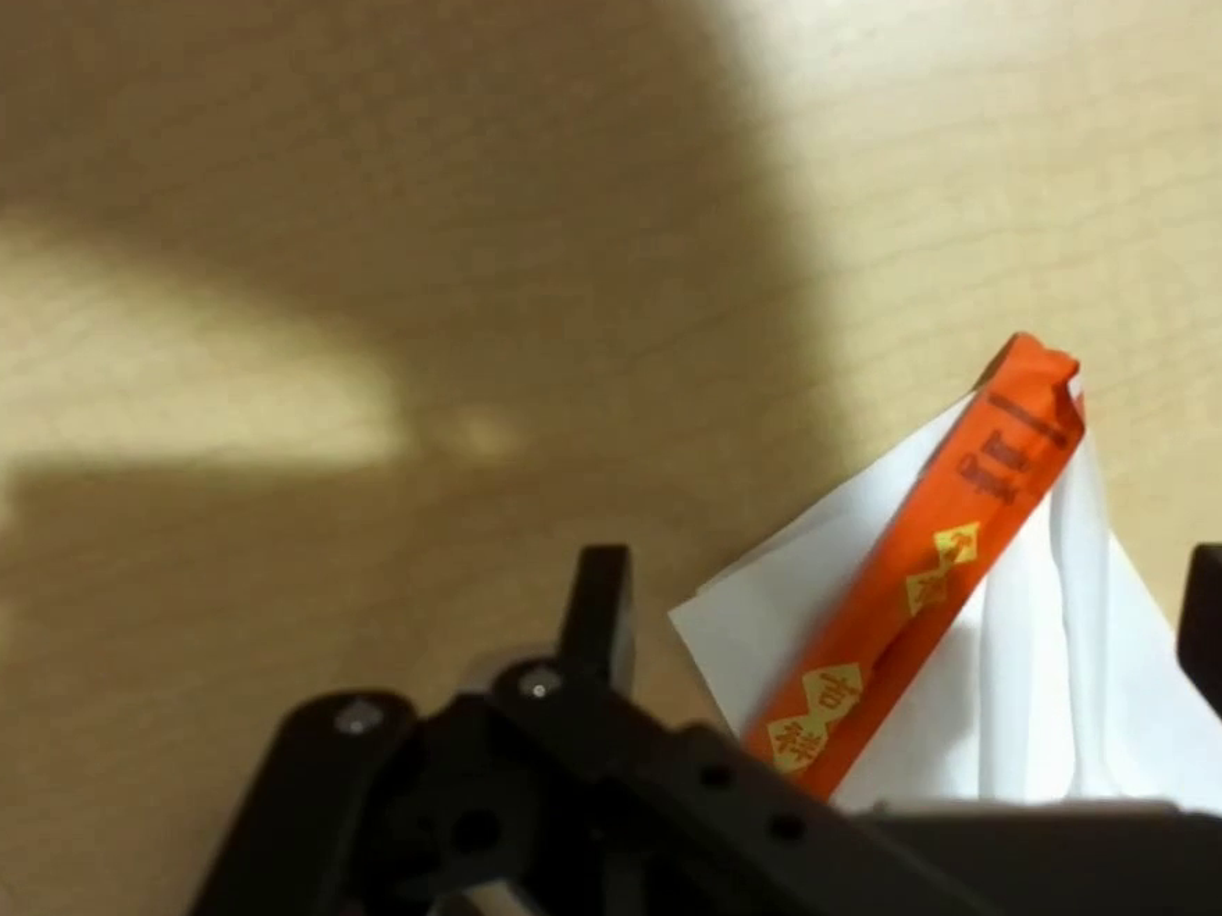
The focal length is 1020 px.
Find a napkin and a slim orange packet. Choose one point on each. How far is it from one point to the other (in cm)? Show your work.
Napkin: pixel (1054, 710), depth ≈ 25.6 cm
Slim orange packet: pixel (1004, 451), depth ≈ 22.8 cm
Difference across the image ≈ 6.7 cm
Depth difference = 25.6 − 22.8 = 2.8 cm
Straight-line distance = √(difference across the image² + depth difference²) = √(6.7² + 2.8²) = 7.3 cm
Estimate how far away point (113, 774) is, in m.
0.23
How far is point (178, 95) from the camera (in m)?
0.19
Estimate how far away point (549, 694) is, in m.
0.11
